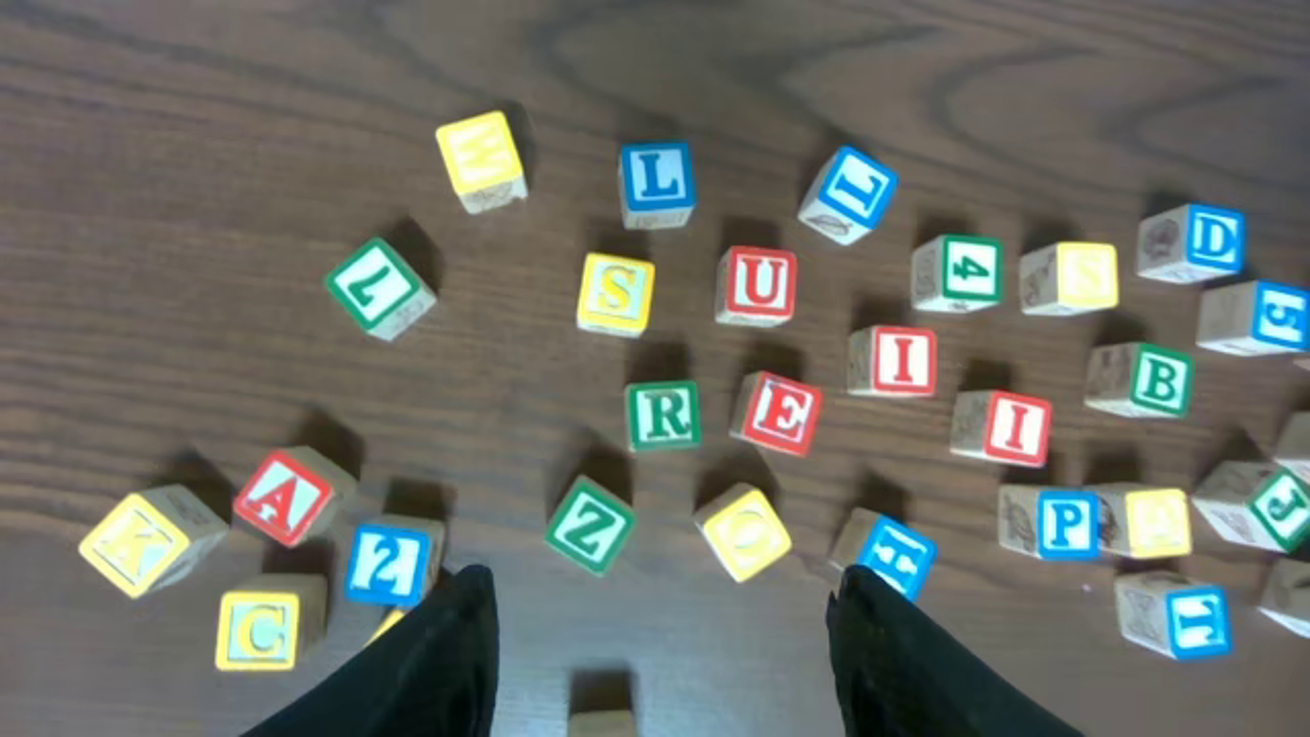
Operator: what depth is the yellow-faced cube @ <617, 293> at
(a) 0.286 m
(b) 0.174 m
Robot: a
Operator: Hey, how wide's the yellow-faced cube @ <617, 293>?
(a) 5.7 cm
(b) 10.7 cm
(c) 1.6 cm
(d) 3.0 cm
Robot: d
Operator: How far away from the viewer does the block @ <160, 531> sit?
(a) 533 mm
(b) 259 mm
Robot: b
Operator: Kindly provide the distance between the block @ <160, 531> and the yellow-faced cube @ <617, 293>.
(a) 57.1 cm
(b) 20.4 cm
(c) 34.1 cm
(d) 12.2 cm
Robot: b
